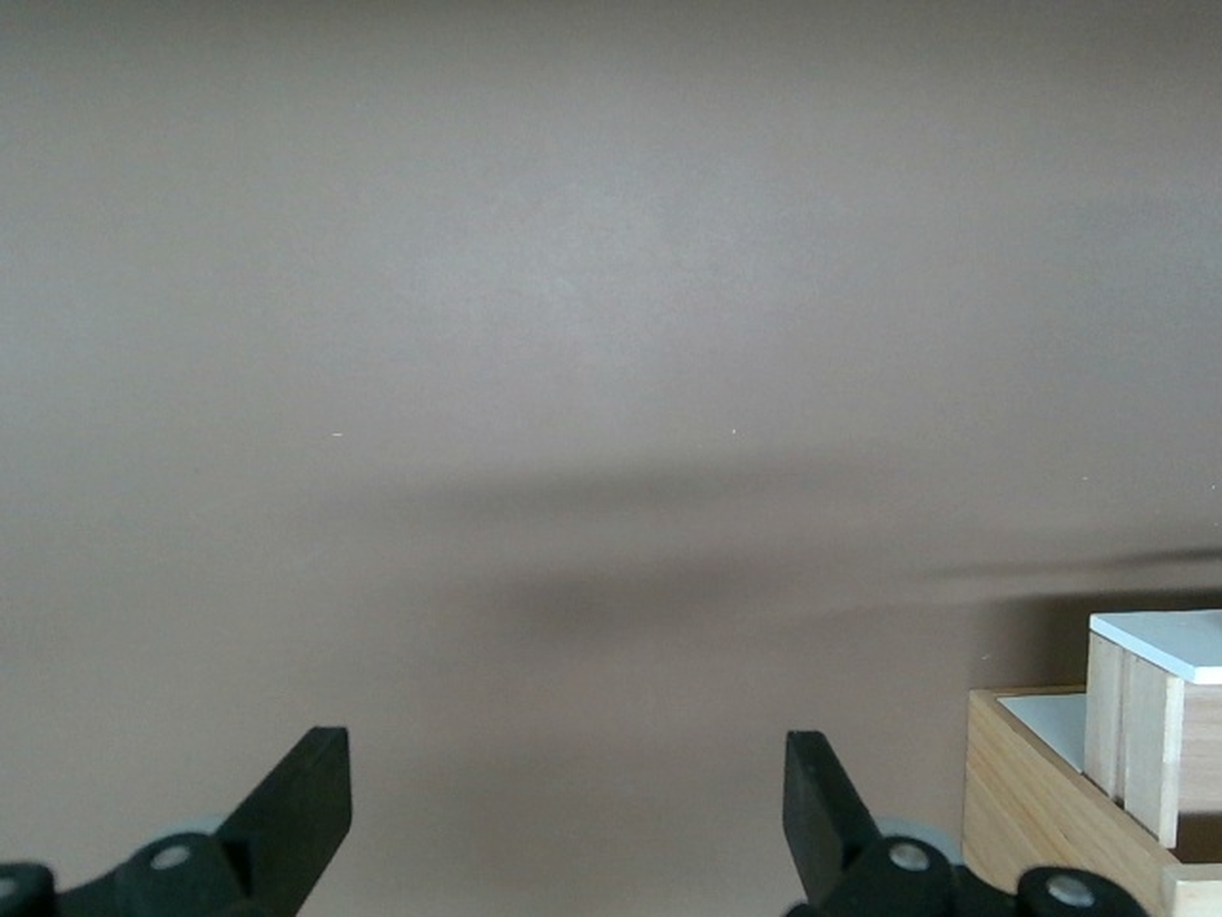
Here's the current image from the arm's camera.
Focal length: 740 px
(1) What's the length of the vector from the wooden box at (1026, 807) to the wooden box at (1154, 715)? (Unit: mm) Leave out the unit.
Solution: 130
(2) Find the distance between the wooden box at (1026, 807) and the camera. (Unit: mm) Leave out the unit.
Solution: 483
